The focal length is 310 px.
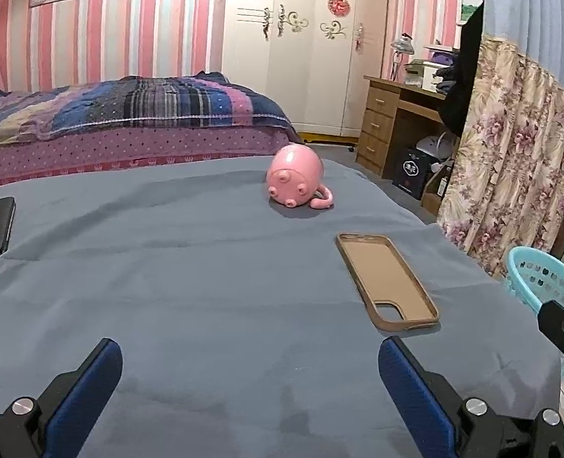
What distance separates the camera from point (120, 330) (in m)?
0.21

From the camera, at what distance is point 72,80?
232.1 centimetres

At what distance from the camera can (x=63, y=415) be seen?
55 mm

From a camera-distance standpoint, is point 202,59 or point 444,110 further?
point 202,59

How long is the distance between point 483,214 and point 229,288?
3.400 feet

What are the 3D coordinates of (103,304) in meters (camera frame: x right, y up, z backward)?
(-0.152, -0.063, -0.233)

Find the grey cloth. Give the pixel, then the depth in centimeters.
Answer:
(198, 312), 24.7 centimeters

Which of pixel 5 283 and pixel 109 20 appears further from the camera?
pixel 109 20

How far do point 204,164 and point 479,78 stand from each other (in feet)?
2.99

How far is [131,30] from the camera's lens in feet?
7.64

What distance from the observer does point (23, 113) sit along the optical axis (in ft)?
3.31

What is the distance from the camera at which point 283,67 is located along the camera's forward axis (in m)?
2.50

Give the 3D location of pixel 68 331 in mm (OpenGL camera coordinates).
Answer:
(-170, -80, -199)

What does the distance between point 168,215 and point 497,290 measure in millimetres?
436

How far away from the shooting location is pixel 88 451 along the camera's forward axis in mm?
125

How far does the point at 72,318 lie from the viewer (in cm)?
21.1

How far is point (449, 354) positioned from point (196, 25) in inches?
129.25

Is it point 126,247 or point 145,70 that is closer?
point 126,247
